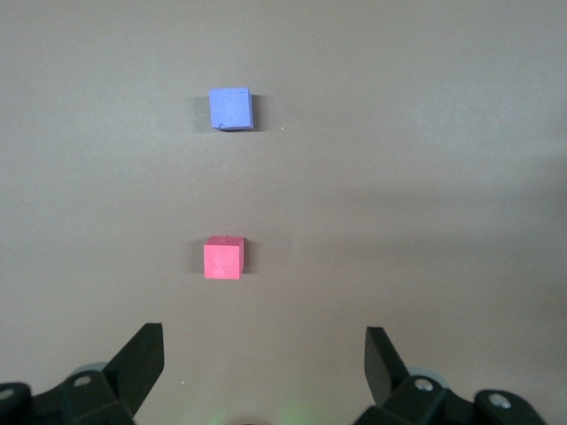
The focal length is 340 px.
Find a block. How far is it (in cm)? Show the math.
Pixel: (231, 104)
Endpoints: (229, 88), (232, 129)
Size in pixels = sqrt((232 - 229)^2 + (129 - 88)^2) = 41 px
Actual size: about 6.3 cm
Distance from the camera = focal length * actual size / size in pixels = 340 * 6.3 / 41 = 52.2 cm
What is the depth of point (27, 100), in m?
0.584
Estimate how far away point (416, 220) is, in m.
0.625
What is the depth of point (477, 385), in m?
0.685
